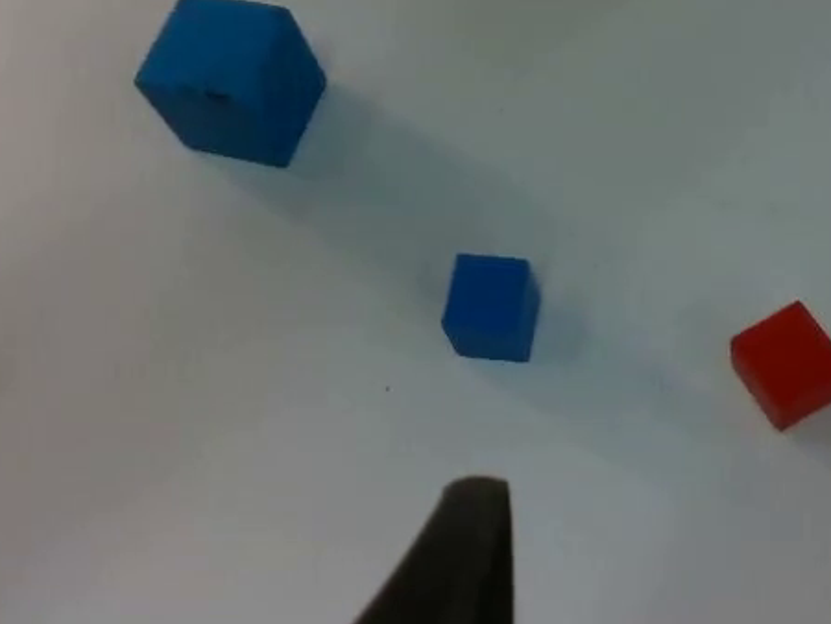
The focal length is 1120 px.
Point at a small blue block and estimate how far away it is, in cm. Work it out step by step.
Position in the image: (233, 76)
Opposite edges: (158, 40), (311, 112)
Size in the image = √((311 - 158)² + (112 - 40)²) = 169 px
True size ≈ 6.6 cm
Depth = focal length · true size / size in the image = 1120 · 6.6 / 169 = 43.7 cm
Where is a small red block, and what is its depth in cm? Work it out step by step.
Position in the image: (794, 372)
Opposite edges: (761, 321), (818, 407)
Size in the image = √((818 - 761)² + (407 - 321)²) = 103 px
True size ≈ 3.4 cm
Depth = focal length · true size / size in the image = 1120 · 3.4 / 103 = 37.0 cm
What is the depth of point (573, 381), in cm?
40.9
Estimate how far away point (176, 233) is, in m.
0.46
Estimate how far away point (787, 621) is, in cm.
36.1
